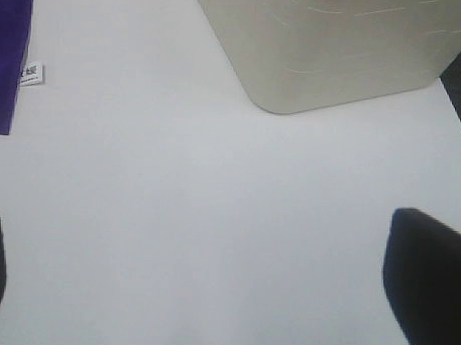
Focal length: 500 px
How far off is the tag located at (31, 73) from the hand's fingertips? approx. 37.4 cm
